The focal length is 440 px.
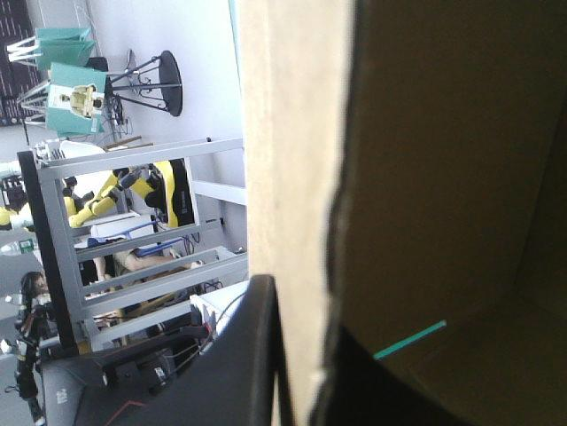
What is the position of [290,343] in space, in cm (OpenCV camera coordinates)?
(0.2, 3.3, 9.4)

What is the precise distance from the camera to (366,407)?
0.061 m

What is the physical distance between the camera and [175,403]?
0.208 ft

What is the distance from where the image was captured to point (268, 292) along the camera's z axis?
0.103 metres

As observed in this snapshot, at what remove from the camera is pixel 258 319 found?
9.0cm

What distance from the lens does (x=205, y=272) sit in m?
2.065

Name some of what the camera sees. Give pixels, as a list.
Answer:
- raised wall [287,177]

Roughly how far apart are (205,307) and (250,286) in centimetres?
147.6

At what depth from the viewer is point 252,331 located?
3.39 inches

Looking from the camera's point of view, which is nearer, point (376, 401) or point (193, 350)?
point (376, 401)

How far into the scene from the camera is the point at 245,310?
0.311 feet

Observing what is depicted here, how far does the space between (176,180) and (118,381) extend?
5.808 feet

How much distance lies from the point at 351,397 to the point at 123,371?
159.5cm

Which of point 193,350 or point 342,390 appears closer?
point 342,390

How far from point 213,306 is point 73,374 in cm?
51.1

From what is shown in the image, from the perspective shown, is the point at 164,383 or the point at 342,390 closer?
the point at 342,390

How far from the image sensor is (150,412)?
0.200 feet

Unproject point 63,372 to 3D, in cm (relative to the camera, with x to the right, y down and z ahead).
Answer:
(-72.3, 60.6, 148.0)
